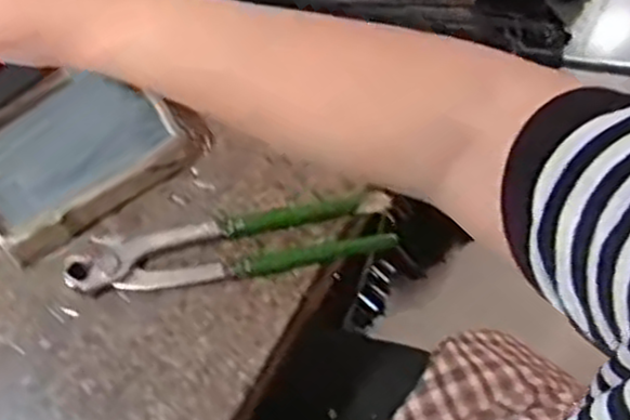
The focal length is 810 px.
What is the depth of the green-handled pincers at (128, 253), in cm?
49.6
